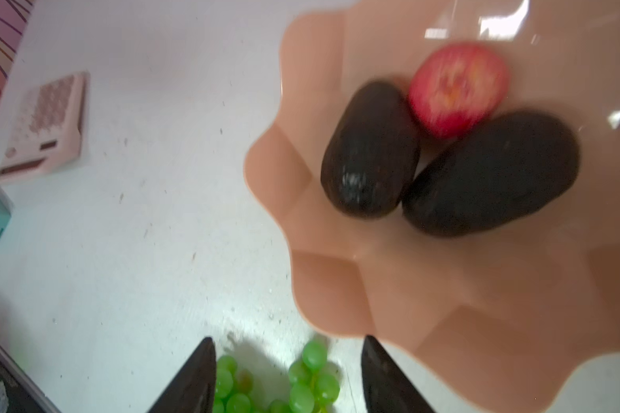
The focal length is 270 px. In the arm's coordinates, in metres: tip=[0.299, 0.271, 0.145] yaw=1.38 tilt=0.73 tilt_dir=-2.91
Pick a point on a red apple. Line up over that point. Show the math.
Red apple: pixel (457, 87)
Going straight down, the gripper lands at: (320, 312)
Gap right in the image ~ 0.084 m
Gap up in the image ~ 0.123 m
Image right, in the arm's axes = (cos(yaw), sin(yaw)) = (cos(1.38), sin(1.38)) = (0.190, 0.982)
Image up, in the arm's axes = (-sin(yaw), cos(yaw)) = (-0.982, 0.190)
Move = gap right * image right + gap up * image up = 0.084 * (0.190, 0.982) + 0.123 * (-0.982, 0.190) = (-0.105, 0.106) m
Goal = tip + move = (0.299, 0.271) + (-0.105, 0.106) = (0.194, 0.377) m
Distance to move = sqrt((-0.105)**2 + 0.106**2) = 0.149 m
Lined up to begin with (within 0.02 m)? 0.149 >= 0.02, so no
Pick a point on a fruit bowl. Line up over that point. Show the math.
Fruit bowl: pixel (329, 292)
Going straight down, the gripper lands at: (320, 312)
Gap right in the image ~ 0.003 m
Gap up in the image ~ 0.010 m
Image right, in the arm's axes = (cos(yaw), sin(yaw)) = (cos(1.38), sin(1.38)) = (0.190, 0.982)
Image up, in the arm's axes = (-sin(yaw), cos(yaw)) = (-0.982, 0.190)
Move = gap right * image right + gap up * image up = 0.003 * (0.190, 0.982) + 0.010 * (-0.982, 0.190) = (-0.009, 0.005) m
Goal = tip + move = (0.299, 0.271) + (-0.009, 0.005) = (0.290, 0.276) m
Distance to move = sqrt((-0.009)**2 + 0.005**2) = 0.010 m
Lined up to begin with (within 0.02 m)? 0.010 < 0.02, so yes
